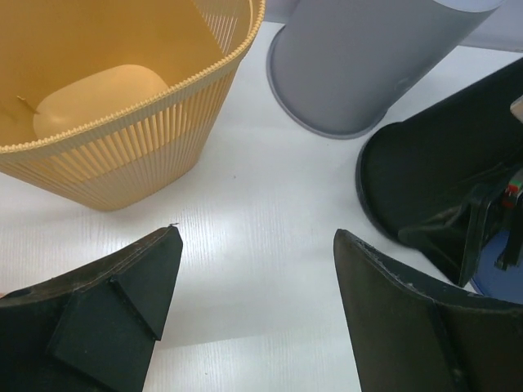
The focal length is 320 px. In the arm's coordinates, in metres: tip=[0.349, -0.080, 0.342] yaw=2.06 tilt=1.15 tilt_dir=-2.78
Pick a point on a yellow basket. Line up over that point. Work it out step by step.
Yellow basket: pixel (109, 161)
Going straight down, the gripper lands at: (202, 262)
Error right in the picture ≈ -0.090 m
Error up in the picture ≈ 0.065 m
Picture right, in the arm's axes = (cos(yaw), sin(yaw)) = (cos(2.06), sin(2.06)) = (-0.470, 0.883)
Picture up, in the arm's axes = (-sin(yaw), cos(yaw)) = (-0.883, -0.470)
Move = error right × picture right + error up × picture up = -0.090 × (-0.470, 0.883) + 0.065 × (-0.883, -0.470) = (-0.015, -0.110) m
Goal = tip + move = (0.349, -0.080) + (-0.015, -0.110) = (0.334, -0.190) m
Distance to move = √((-0.015)² + (-0.110)²) = 0.111 m
Already lined up (within 0.02 m)? 0.111 ≥ 0.02, so no
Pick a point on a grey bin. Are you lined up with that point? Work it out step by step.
Grey bin: pixel (346, 57)
Going straight down, the gripper lands at: (202, 262)
Error right in the picture ≈ 0.154 m
Error up in the picture ≈ 0.253 m
Picture right, in the arm's axes = (cos(yaw), sin(yaw)) = (cos(2.06), sin(2.06)) = (-0.470, 0.883)
Picture up, in the arm's axes = (-sin(yaw), cos(yaw)) = (-0.883, -0.470)
Move = error right × picture right + error up × picture up = 0.154 × (-0.470, 0.883) + 0.253 × (-0.883, -0.470) = (-0.296, 0.017) m
Goal = tip + move = (0.349, -0.080) + (-0.296, 0.017) = (0.053, -0.063) m
Distance to move = √((-0.296)² + 0.017²) = 0.296 m
Lined up (within 0.02 m)? 0.296 ≥ 0.02, so no
